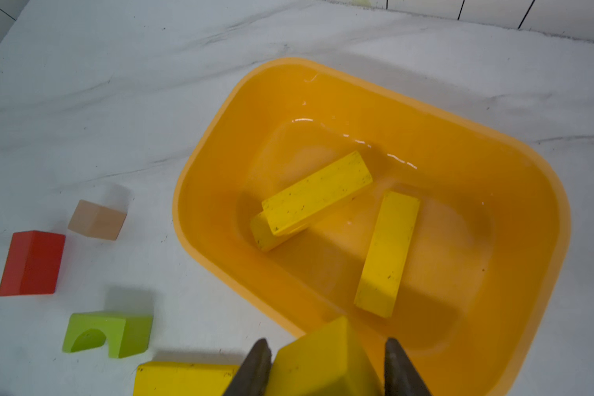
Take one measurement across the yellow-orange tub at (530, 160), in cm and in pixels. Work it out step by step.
Real size: about 24.7 cm
Edge pixels: (206, 130), (543, 312)
Size in the image = sqrt((543 - 206)^2 + (312 - 130)^2) = 383 px
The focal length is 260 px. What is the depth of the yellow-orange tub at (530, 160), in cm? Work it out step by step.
Depth = focal length * real size / size in the image = 260 * 24.7 / 383 = 16.8 cm
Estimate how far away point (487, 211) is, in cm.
21.2
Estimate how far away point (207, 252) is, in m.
0.197
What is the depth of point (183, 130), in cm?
30.0
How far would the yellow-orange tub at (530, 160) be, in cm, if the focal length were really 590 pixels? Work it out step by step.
Depth = focal length * real size / size in the image = 590 * 24.7 / 383 = 38.0 cm
